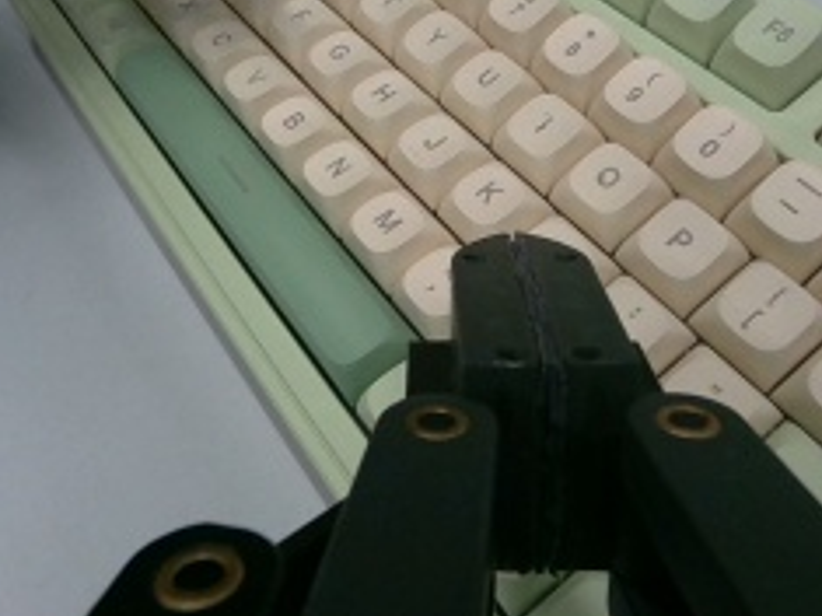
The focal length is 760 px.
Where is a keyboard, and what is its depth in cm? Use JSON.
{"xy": [480, 61], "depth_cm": 17.1}
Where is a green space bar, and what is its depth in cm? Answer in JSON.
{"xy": [351, 330], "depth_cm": 14.5}
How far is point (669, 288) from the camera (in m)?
0.14
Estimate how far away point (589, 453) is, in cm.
7.5
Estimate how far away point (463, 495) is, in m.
0.06
